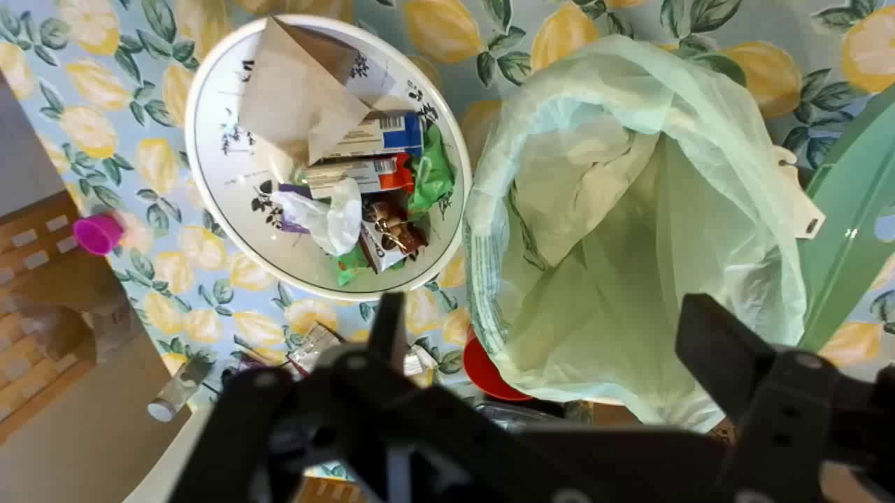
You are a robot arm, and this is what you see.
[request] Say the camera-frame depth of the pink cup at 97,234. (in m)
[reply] 0.743 m
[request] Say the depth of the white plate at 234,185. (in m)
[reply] 0.627 m
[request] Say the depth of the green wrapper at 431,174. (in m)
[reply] 0.551 m
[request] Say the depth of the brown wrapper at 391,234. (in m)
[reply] 0.599 m
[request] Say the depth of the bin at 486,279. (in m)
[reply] 0.411 m
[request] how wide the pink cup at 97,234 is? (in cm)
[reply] 6.5 cm
